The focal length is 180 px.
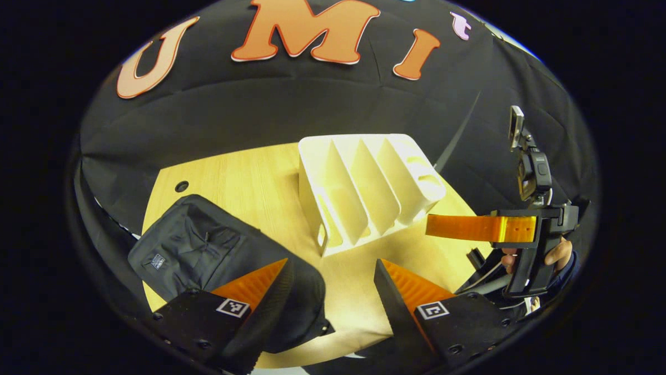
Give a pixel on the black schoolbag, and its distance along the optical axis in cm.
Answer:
[199,252], 27.5 cm

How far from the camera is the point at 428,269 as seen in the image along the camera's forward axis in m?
0.381

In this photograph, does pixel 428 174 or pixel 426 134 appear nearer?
pixel 428 174

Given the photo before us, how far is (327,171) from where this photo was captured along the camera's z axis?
482 millimetres

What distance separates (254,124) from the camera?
51.7 cm

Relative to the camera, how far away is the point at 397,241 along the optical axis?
0.436m

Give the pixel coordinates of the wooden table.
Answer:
(254, 180)

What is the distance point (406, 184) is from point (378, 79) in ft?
1.426

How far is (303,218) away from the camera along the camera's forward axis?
0.447 metres

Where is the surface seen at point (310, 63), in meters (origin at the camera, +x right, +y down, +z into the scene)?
(-0.063, -0.403, 0.389)

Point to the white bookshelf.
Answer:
(366, 186)

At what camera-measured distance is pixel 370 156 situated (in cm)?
41.2

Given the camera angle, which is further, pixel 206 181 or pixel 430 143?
pixel 430 143

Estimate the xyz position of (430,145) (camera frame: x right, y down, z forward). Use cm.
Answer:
(57.0, -28.6, 91.2)

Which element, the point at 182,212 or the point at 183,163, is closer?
the point at 182,212

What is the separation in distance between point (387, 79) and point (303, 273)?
72.0cm

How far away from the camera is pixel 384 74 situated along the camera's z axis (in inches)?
19.12

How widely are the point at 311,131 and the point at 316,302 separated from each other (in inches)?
24.14

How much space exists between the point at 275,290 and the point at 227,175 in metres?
0.534

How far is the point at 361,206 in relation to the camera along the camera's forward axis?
0.339m
